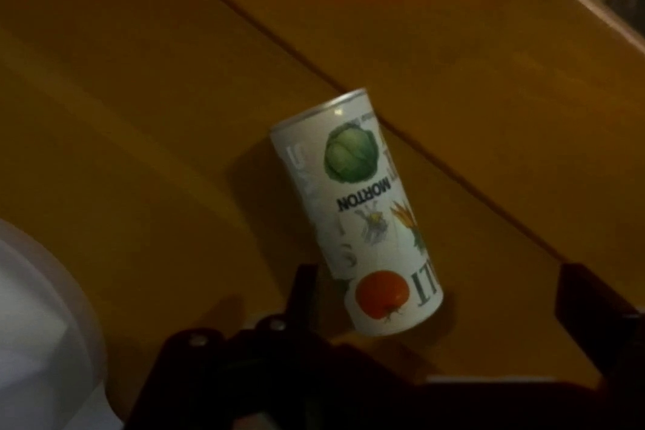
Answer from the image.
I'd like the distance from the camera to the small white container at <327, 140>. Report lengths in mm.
I'd say 148 mm.
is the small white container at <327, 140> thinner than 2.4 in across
yes
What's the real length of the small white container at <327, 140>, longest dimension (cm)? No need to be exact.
Approximately 9 cm.
